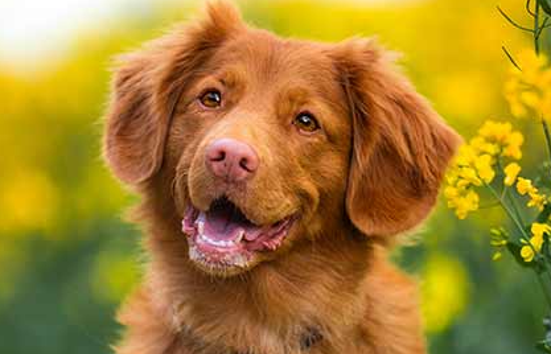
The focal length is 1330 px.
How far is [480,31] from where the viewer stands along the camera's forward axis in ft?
22.0

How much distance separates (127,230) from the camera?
7003 mm

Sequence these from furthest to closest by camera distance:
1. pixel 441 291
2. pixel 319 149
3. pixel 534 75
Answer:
pixel 441 291, pixel 319 149, pixel 534 75

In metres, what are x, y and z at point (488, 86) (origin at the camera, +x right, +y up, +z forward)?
(1.08, 0.46, 6.75)

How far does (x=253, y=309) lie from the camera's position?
146 inches

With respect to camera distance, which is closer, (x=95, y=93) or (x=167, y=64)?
(x=167, y=64)

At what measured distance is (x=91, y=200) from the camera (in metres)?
7.90

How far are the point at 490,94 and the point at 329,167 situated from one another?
3240 mm

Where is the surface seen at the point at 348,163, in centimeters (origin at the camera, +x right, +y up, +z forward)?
(20, 4, 369)

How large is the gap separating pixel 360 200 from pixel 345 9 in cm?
512

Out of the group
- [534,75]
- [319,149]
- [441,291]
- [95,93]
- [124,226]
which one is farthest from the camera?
[95,93]

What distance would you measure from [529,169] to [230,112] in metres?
3.13

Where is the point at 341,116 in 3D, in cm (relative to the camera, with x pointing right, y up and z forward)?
(19, 17, 371)

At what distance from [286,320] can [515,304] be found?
2147 mm

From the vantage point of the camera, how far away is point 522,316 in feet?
18.3

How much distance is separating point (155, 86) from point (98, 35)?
20.8ft

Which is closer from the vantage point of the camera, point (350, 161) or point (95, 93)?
point (350, 161)

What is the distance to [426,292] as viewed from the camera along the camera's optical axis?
4.96 metres

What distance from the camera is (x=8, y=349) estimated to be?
6.81 meters

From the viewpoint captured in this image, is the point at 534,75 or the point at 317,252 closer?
the point at 534,75

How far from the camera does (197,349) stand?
12.1 feet

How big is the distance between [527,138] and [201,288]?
2.73 metres

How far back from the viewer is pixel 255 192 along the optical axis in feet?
10.8
